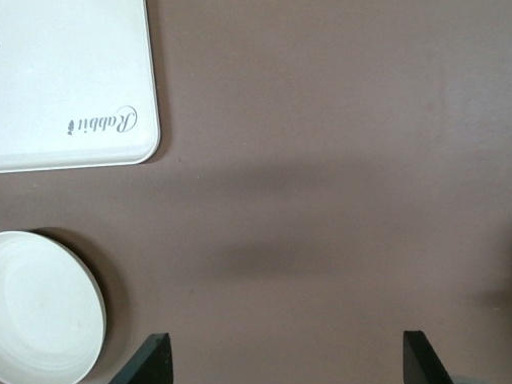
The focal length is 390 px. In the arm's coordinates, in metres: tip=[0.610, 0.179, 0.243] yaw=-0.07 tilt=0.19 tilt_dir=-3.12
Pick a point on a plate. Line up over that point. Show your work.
Plate: at (46, 313)
Where the gripper would land: (344, 223)
Offset right in the picture ≈ -0.364 m
Offset up in the picture ≈ -0.119 m
Picture right, in the arm's axes = (cos(yaw), sin(yaw)) = (cos(-0.07), sin(-0.07)) = (0.998, -0.070)
Picture up, in the arm's axes = (-sin(yaw), cos(yaw)) = (0.070, 0.998)
Move = offset right × picture right + offset up × picture up = -0.364 × (0.998, -0.070) + (-0.119) × (0.070, 0.998) = (-0.372, -0.093) m
Target = tip + move = (0.610, 0.179) + (-0.372, -0.093) = (0.238, 0.086) m
Length of the move = √((-0.372)² + (-0.093)²) = 0.383 m
Lined up before moving (within 0.02 m)? 0.383 ≥ 0.02, so no
